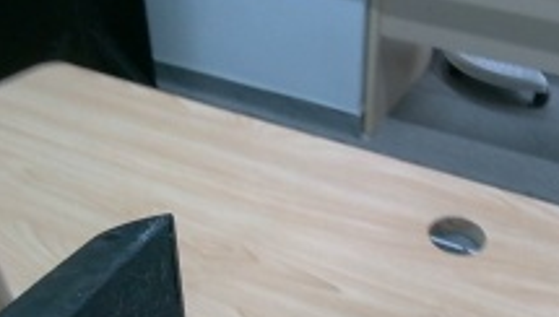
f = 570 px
which is deeper the surface at <518, 53> or the surface at <334, 102>
Answer in a sentence. Comparing the surface at <518, 53> with the surface at <334, 102>, the object at greater depth is the surface at <334, 102>.
how far away is the surface at <529, 307> from the camera in this shot
In cm, please. Answer in a sentence. From the viewpoint of this photo, the surface at <529, 307> is 39.4 centimetres away.
Which of the two, the surface at <110, 313> or the surface at <175, 113>, is further from the camera? Answer in a sentence. Of the surface at <110, 313> and the surface at <175, 113>, the one sitting further away is the surface at <175, 113>.
camera to the surface at <297, 113> distance pls
In cm, please. Tell me briefly. The surface at <297, 113> sits 178.6 centimetres from the camera.
The surface at <206, 235> is how far from the camera in cm? Answer in a sentence. The surface at <206, 235> lies at roughly 48.2 centimetres from the camera.
